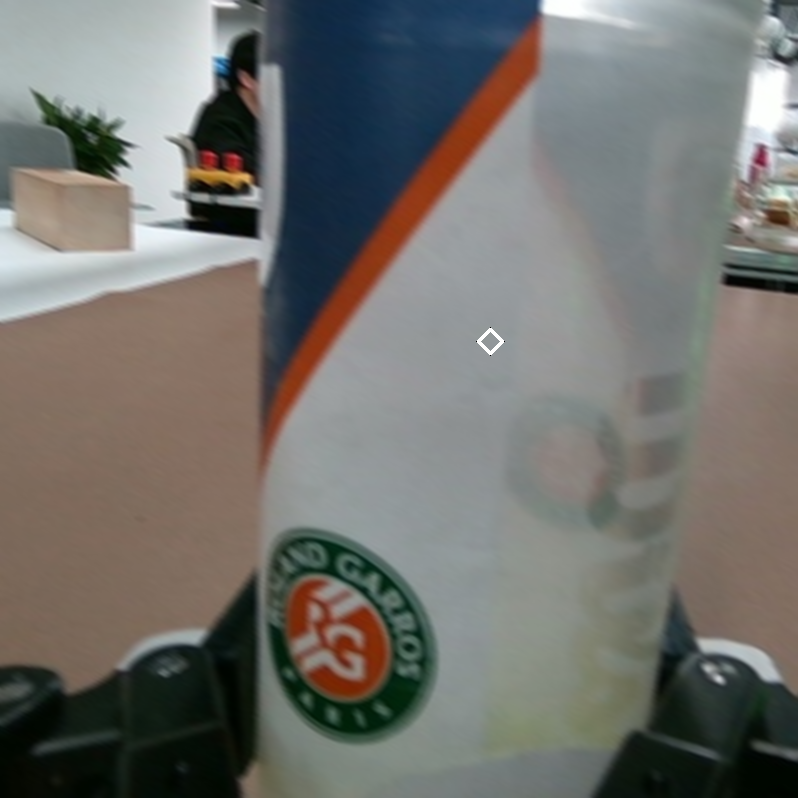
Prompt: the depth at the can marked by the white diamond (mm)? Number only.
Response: 88

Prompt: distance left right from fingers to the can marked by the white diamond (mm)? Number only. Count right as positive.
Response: +8

